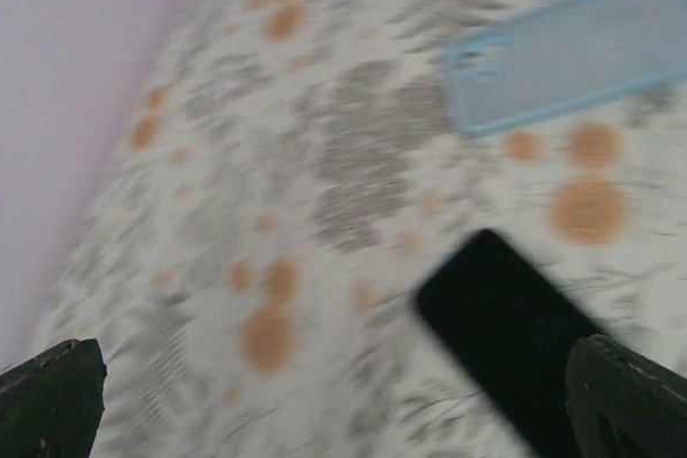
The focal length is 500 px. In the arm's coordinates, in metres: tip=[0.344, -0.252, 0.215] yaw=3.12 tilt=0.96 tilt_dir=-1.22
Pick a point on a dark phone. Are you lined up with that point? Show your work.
Dark phone: at (498, 315)
Going straight down, the gripper lands at: (519, 395)
Gap right in the image ≈ -0.005 m
Gap up in the image ≈ 0.043 m
Image right, in the arm's axes = (cos(yaw), sin(yaw)) = (cos(3.12), sin(3.12)) = (-1.000, 0.022)
Image up, in the arm's axes = (-sin(yaw), cos(yaw)) = (-0.022, -1.000)
Move = gap right × image right + gap up × image up = -0.005 × (-1.000, 0.022) + 0.043 × (-0.022, -1.000) = (0.004, -0.043) m
New position = tip + move = (0.344, -0.252) + (0.004, -0.043) = (0.348, -0.295) m
Distance to move = √(0.004² + (-0.043)²) = 0.043 m
Lined up (within 0.02 m)? 0.043 ≥ 0.02, so no
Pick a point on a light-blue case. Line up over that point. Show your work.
Light-blue case: at (636, 34)
Going straight down, the gripper lands at: (519, 395)
Gap right in the image ≈ 0.100 m
Gap up in the image ≈ 0.197 m
Image right, in the arm's axes = (cos(yaw), sin(yaw)) = (cos(3.12), sin(3.12)) = (-1.000, 0.022)
Image up, in the arm's axes = (-sin(yaw), cos(yaw)) = (-0.022, -1.000)
Move = gap right × image right + gap up × image up = 0.100 × (-1.000, 0.022) + 0.197 × (-0.022, -1.000) = (-0.104, -0.195) m
New position = tip + move = (0.344, -0.252) + (-0.104, -0.195) = (0.240, -0.447) m
Distance to move = √((-0.104)² + (-0.195)²) = 0.221 m
Lined up already (within 0.02 m)? 0.221 ≥ 0.02, so no
